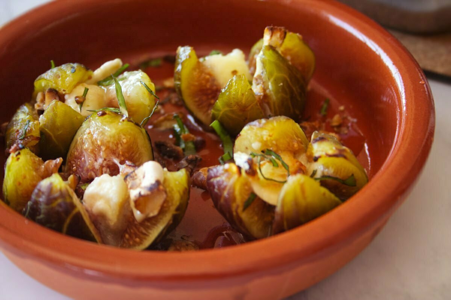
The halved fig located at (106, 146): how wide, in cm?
3.3 cm

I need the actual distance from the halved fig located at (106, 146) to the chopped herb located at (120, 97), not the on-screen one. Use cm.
2.3 cm

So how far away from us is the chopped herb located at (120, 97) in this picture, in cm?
28.7 cm

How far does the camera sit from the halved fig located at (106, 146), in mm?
275 mm

